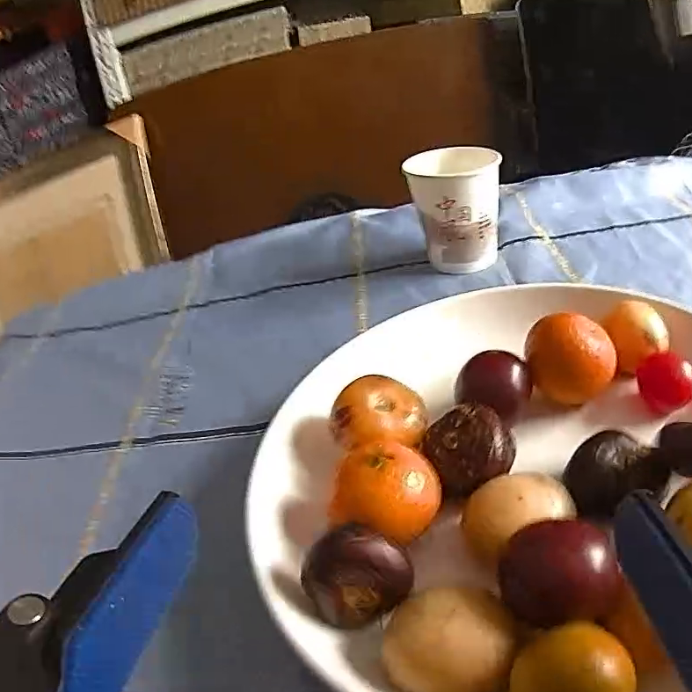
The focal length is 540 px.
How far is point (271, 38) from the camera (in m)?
1.04
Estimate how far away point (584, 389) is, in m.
0.25
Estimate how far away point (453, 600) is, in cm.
15.8
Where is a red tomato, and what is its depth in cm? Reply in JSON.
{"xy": [663, 376], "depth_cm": 24.0}
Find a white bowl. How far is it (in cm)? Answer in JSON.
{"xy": [423, 348], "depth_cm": 29.8}
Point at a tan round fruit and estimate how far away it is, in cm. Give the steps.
Pixel: (506, 503)
Edges: (465, 539), (559, 481)
Apparent size = √((559 − 465)² + (539 − 481)²) = 110 px
True size ≈ 4.2 cm
Depth = focal length × true size / apparent size = 540 × 4.2 / 110 = 20.6 cm
